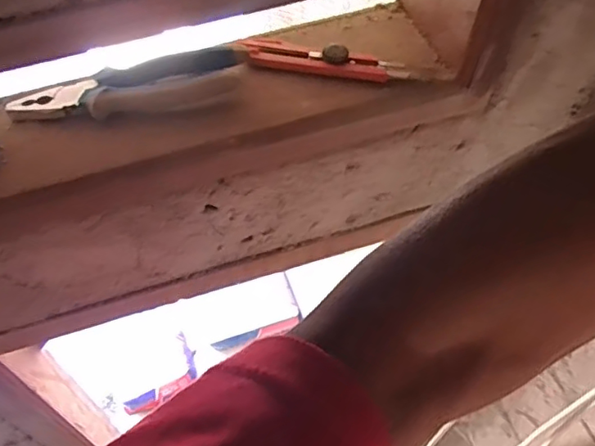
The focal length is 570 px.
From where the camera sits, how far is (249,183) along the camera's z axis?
1.677 feet

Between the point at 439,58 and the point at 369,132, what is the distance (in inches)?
3.60

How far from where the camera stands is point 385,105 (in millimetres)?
500

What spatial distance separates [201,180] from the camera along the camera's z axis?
1.586 ft

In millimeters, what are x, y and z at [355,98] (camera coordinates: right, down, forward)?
(48, -106, 501)

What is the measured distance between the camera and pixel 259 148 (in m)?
0.477

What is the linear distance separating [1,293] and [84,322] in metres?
0.118

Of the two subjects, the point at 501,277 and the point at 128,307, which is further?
the point at 128,307

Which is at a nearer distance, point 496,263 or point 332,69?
point 496,263

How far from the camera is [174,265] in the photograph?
0.584 m

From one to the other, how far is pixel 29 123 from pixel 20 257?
11.6cm

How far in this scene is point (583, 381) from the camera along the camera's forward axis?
760 mm

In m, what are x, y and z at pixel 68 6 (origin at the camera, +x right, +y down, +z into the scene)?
(-0.131, -0.124, 0.320)

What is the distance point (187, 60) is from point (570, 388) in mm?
664

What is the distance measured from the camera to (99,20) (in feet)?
1.100

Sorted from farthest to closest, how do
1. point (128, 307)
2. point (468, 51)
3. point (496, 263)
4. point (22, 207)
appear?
point (128, 307), point (468, 51), point (22, 207), point (496, 263)

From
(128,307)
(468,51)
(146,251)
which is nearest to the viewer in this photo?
(468,51)

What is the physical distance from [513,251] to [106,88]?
1.256 ft

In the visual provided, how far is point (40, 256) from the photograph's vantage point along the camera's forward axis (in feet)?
1.601

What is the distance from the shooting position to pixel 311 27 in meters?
0.546

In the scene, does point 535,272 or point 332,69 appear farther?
point 332,69

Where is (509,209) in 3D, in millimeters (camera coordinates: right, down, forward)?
(66, -4, 190)

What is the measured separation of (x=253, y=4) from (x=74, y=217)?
0.739ft
